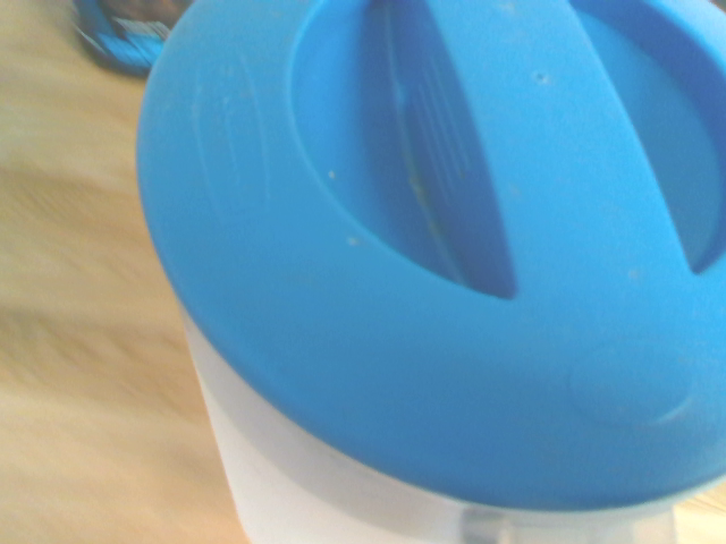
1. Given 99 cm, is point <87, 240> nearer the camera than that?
Yes
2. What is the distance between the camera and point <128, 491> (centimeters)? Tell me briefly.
The camera is 33.6 cm from point <128, 491>.
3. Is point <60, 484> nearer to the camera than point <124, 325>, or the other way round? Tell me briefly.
That would be point <60, 484>.
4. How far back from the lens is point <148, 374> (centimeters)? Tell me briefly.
Somewhere near 37.0 cm.
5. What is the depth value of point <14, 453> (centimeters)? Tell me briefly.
33.7 cm or so.
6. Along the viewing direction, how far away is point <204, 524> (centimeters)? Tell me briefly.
Somewhere near 33.4 cm.
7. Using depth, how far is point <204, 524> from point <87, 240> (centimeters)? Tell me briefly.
Approximately 18.1 cm.
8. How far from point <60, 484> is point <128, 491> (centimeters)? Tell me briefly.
That's roughly 3.2 cm.
